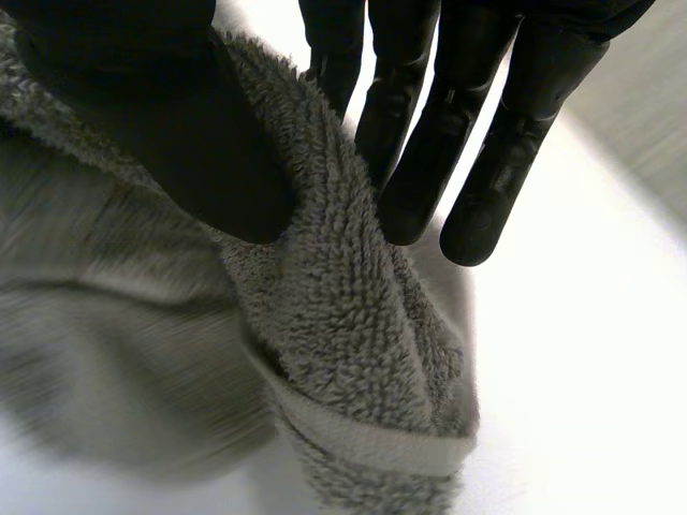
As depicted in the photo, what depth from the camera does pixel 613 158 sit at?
561 mm

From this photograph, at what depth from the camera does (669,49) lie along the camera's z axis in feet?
1.761

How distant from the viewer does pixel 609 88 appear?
1.949 ft

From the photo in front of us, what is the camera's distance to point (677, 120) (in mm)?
537

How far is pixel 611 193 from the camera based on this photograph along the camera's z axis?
49.5cm

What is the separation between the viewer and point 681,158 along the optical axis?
1.764 ft

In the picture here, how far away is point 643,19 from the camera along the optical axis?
0.555 meters

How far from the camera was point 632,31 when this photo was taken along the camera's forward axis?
56.6cm

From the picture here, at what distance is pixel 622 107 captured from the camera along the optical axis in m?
0.584
